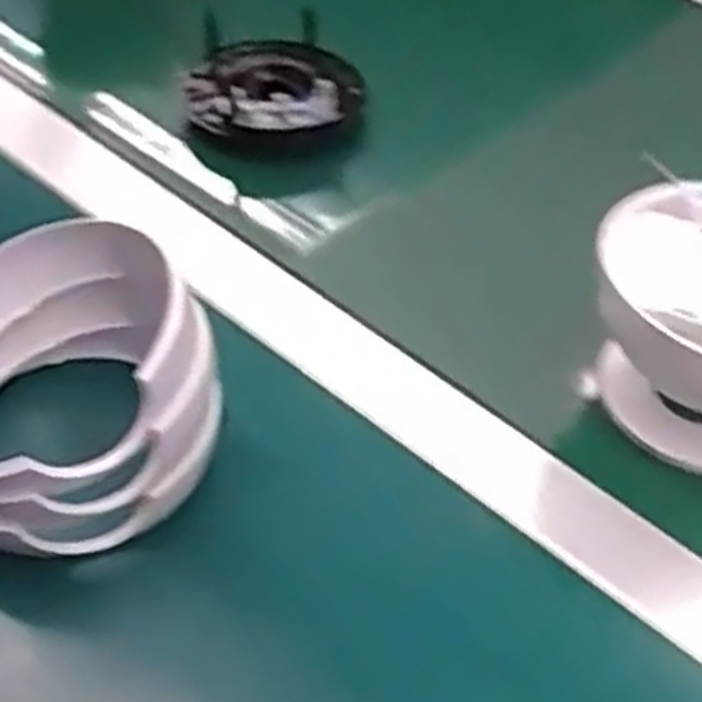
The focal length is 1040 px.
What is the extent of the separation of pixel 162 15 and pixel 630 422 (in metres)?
0.50

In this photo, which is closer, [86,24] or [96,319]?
[96,319]

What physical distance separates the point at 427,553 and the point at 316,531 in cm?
4.6

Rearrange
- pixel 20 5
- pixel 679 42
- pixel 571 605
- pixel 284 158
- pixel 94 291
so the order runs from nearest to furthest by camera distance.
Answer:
pixel 571 605 → pixel 94 291 → pixel 284 158 → pixel 679 42 → pixel 20 5

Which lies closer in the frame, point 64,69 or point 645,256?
point 645,256

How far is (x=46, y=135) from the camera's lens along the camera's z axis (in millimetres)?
967

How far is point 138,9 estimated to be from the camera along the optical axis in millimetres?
769

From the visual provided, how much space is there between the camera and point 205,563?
1.359ft

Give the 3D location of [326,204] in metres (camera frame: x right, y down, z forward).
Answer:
(-0.013, -0.082, 0.601)

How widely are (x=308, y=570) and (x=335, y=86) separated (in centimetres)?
28.6

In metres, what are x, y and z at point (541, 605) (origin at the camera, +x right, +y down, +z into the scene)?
(0.076, 0.102, 0.407)

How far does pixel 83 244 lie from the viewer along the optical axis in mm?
434

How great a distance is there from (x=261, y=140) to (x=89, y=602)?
276 mm

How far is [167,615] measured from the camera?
0.41m

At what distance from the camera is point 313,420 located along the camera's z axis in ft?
1.42

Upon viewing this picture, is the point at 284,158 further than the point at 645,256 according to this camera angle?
Yes

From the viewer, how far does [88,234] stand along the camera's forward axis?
1.416 feet

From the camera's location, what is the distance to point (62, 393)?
18.70 inches

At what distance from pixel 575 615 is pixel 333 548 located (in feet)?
0.33

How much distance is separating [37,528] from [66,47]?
0.54 metres

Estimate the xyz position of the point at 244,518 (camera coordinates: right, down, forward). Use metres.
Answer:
(-0.042, 0.067, 0.416)

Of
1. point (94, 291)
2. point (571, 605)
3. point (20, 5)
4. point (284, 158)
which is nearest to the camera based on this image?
point (571, 605)

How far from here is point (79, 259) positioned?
1.438ft
